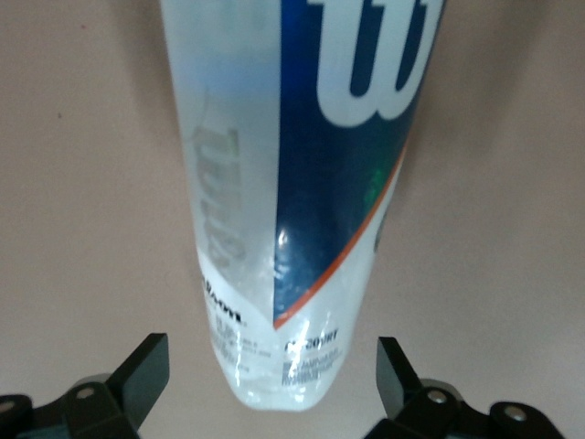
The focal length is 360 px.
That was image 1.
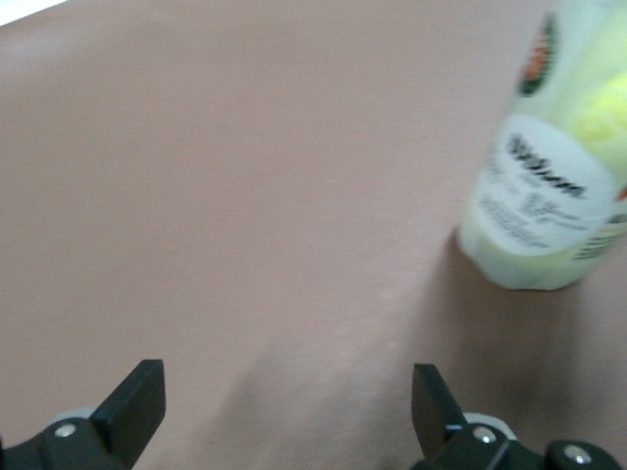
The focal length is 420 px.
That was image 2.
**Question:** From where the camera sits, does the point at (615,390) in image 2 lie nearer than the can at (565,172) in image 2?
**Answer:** No.

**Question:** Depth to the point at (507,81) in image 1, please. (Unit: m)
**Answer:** 0.142 m.

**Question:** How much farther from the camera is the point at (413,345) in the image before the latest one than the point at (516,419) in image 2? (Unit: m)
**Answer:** 0.069 m.

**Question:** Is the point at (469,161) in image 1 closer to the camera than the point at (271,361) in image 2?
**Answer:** Yes.

